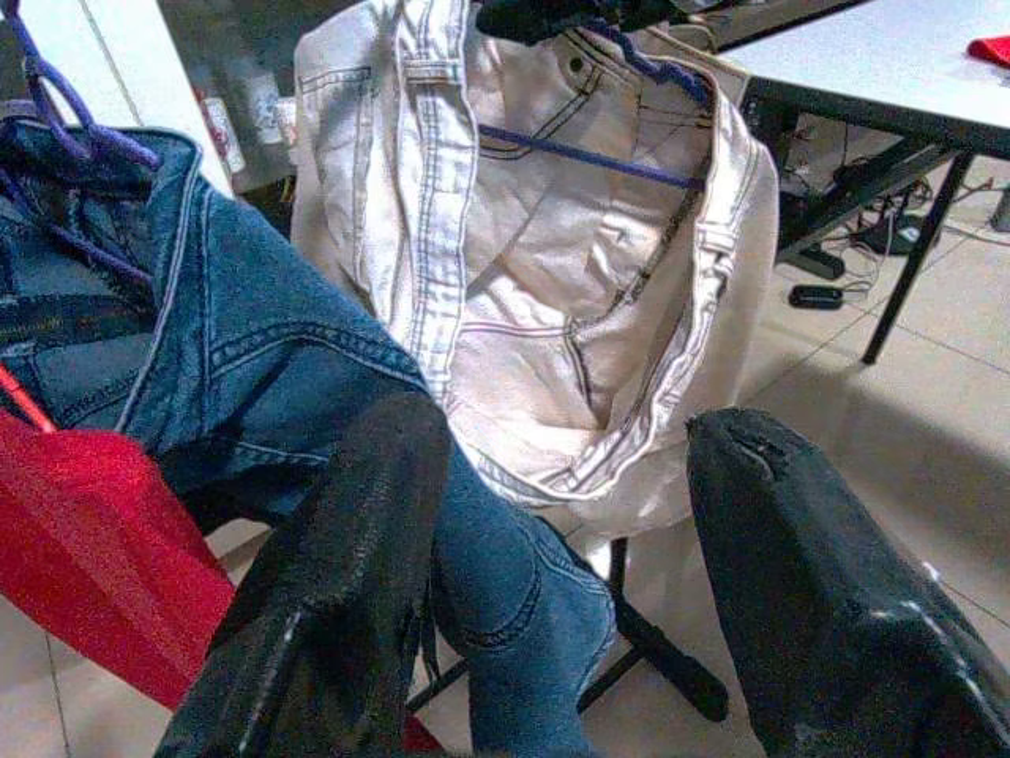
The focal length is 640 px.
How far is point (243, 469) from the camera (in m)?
0.25
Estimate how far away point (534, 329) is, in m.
0.49
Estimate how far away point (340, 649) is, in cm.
6.1
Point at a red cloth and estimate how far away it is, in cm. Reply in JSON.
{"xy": [980, 48], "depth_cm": 55.9}
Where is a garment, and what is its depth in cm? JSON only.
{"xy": [573, 303], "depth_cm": 47.3}
